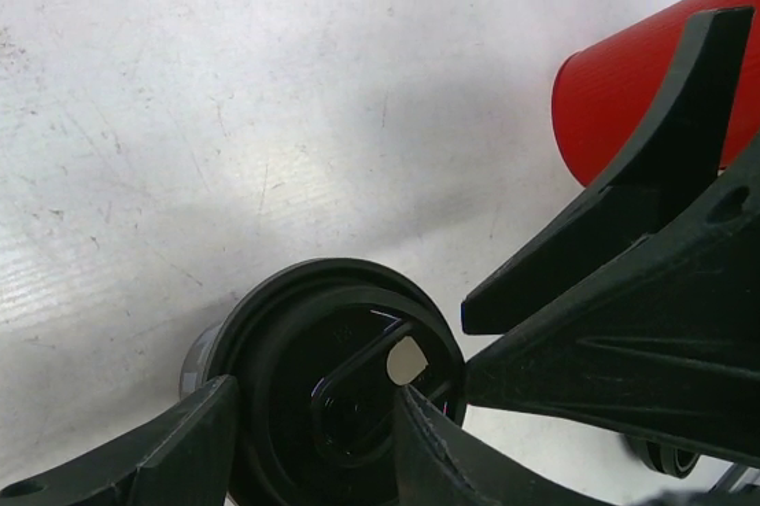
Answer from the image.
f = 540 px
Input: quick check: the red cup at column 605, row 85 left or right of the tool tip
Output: Right
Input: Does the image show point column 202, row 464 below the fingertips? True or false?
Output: True
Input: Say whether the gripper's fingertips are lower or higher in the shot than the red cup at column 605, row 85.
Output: Lower
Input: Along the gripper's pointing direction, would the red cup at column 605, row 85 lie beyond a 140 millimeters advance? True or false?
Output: True
